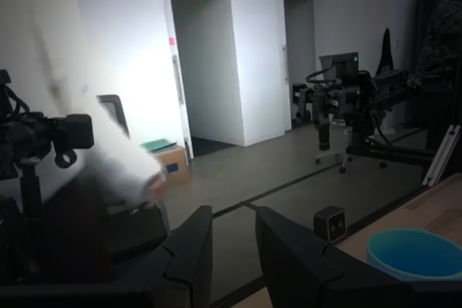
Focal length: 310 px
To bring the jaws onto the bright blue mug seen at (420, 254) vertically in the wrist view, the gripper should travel 14.7 centimetres down.
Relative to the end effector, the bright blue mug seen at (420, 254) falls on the right.
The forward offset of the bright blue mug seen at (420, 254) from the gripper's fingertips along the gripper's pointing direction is 17.7 centimetres.
